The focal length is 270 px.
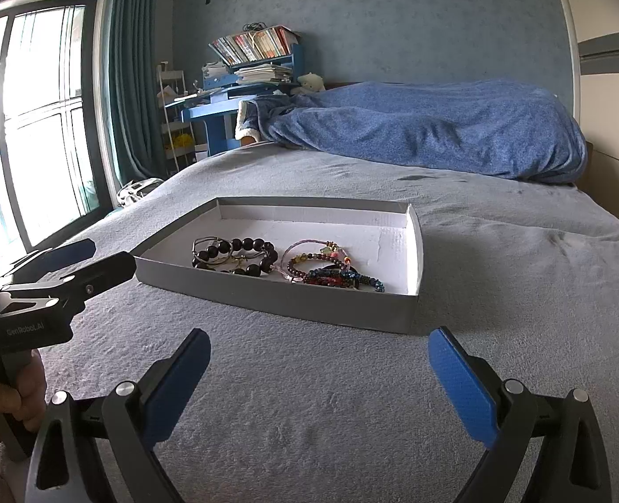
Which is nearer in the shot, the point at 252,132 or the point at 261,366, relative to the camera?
the point at 261,366

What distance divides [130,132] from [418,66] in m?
2.022

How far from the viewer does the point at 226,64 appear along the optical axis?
151.3 cm

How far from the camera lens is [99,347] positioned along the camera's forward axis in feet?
0.583

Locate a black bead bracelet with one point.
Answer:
(236, 256)

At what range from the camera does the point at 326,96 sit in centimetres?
120.6

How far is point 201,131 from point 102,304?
2.171m

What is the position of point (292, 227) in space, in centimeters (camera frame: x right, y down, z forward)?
(-2.3, -3.3, 36.7)

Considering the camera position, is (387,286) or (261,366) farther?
(387,286)

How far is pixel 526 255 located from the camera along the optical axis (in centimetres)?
26.8

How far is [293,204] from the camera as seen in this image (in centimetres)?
37.3

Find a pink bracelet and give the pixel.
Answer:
[316,261]

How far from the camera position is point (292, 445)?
119 millimetres

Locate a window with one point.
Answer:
(33, 122)

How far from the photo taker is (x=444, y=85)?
970 millimetres

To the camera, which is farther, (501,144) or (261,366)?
(501,144)

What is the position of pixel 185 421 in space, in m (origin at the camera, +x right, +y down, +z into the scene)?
(-0.076, 0.103, 0.128)

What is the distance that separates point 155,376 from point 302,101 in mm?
1363

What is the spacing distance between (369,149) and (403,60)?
1018mm

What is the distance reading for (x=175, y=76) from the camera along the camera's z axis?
1.740m
